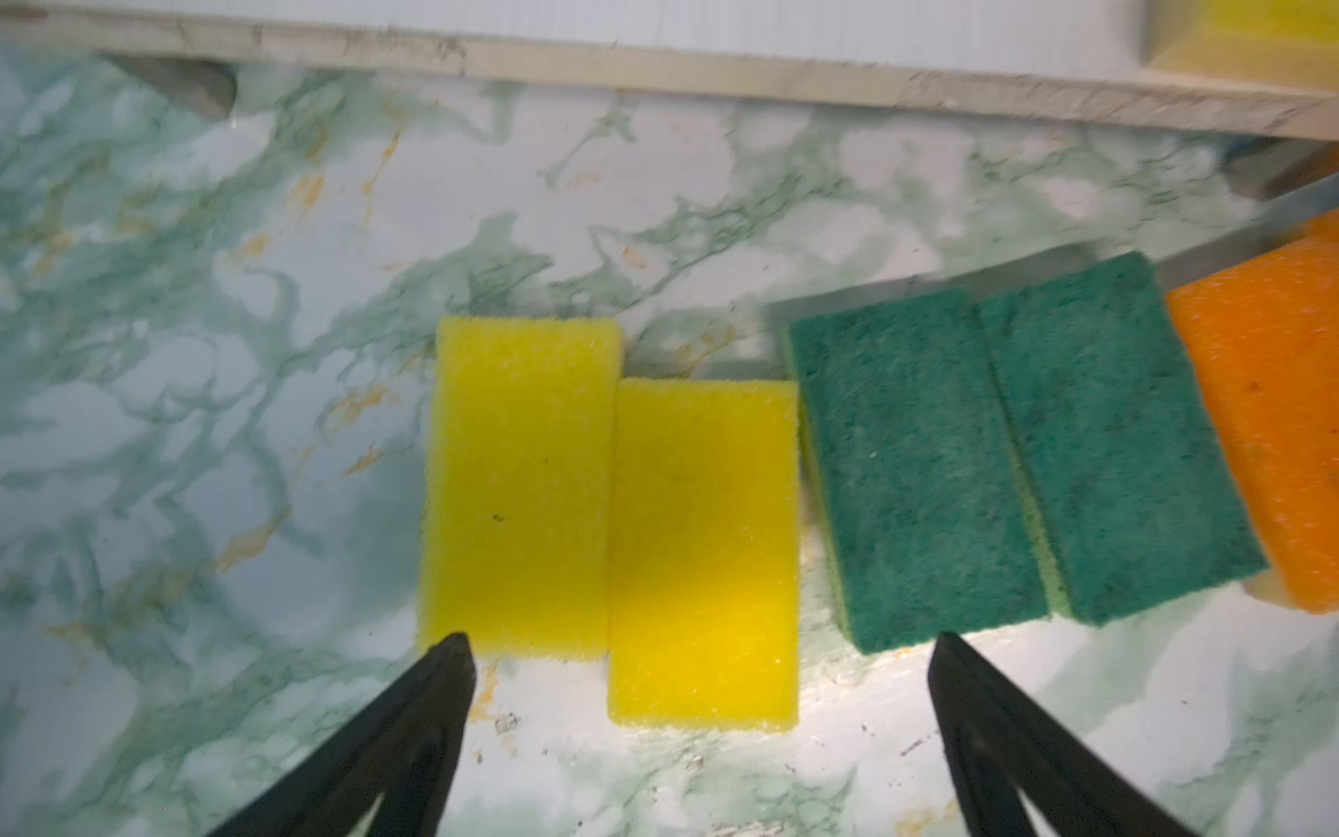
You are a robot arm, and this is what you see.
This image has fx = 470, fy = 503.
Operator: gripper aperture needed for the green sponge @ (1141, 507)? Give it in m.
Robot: roughly 0.069 meters
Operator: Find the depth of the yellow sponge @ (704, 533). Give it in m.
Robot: roughly 0.171 meters
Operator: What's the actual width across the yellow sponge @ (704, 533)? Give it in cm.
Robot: roughly 6.8 centimeters
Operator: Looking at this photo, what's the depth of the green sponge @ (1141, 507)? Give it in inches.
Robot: roughly 6.6 inches
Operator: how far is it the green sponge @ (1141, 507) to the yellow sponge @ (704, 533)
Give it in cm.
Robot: roughly 15.6 centimeters
